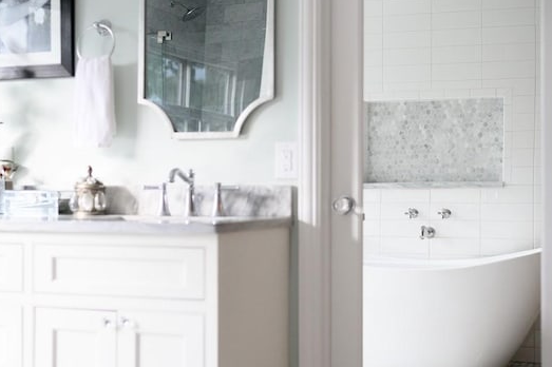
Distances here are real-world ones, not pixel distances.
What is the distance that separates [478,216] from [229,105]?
2.41m

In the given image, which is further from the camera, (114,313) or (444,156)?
(444,156)

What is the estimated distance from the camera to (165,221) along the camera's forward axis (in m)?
2.38

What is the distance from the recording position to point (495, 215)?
15.5 feet

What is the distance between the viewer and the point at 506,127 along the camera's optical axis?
470cm

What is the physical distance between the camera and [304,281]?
2677mm

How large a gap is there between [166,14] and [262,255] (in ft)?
3.01

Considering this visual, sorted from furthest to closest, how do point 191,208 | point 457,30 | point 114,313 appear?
point 457,30 > point 191,208 > point 114,313

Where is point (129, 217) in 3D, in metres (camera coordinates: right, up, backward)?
(-0.48, -0.11, -2.81)

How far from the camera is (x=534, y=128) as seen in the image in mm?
4625

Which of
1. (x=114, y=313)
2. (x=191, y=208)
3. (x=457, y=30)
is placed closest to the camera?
(x=114, y=313)

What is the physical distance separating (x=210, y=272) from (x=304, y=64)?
0.80 metres

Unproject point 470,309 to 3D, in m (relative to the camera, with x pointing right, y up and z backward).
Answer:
(0.94, -0.61, -4.14)

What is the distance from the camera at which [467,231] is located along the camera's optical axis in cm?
480

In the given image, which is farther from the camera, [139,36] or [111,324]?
[139,36]

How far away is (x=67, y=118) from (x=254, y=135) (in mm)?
702

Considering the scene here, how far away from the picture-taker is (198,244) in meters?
2.23

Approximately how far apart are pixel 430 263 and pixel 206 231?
2909 millimetres

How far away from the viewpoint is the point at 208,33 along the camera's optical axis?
2804 mm

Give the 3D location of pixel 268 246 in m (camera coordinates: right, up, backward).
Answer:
(-0.02, -0.19, -2.53)

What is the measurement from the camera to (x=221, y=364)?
223cm

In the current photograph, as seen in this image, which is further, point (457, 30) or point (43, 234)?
point (457, 30)

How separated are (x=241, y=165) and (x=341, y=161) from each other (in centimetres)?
32
